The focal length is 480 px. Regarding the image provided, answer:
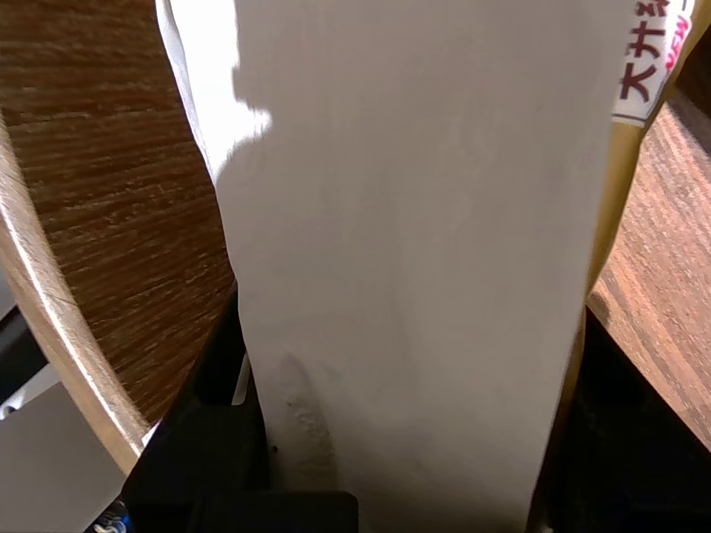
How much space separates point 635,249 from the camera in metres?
0.167

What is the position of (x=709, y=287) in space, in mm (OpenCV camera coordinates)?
(120, 7, 164)

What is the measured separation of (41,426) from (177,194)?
0.293 ft

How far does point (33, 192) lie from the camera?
117mm

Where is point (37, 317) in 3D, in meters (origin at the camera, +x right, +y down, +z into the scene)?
(-0.085, 0.014, 0.124)

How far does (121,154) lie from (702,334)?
0.203m

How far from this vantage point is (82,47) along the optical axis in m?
0.128

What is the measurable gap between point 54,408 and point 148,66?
0.392ft

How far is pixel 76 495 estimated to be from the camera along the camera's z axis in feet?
0.496

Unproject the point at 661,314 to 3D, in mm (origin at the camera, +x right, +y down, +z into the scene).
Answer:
(109, 17, 171)

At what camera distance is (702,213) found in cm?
15.7

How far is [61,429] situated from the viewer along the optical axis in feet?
0.517

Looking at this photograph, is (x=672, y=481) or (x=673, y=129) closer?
(x=672, y=481)

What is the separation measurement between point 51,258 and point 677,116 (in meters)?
0.187

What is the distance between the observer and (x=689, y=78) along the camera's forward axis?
146 millimetres

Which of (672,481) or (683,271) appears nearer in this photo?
(672,481)

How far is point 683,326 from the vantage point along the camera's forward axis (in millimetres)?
171

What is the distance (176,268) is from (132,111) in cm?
5.1

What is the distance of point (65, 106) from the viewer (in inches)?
4.91
